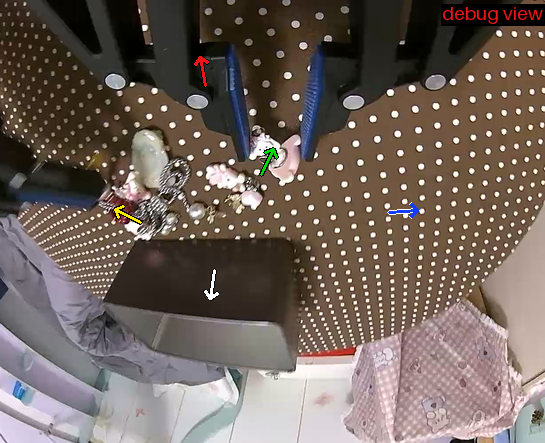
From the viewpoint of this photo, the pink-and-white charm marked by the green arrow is 12.5 cm away.
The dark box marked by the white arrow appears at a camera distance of 16.4 cm.
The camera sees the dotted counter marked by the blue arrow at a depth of 16.0 cm.
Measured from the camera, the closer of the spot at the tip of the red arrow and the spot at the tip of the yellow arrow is the spot at the tip of the red arrow.
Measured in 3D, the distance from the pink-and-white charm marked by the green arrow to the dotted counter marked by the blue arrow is 10.3 cm.
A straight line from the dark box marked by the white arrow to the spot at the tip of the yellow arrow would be 9.4 cm long.
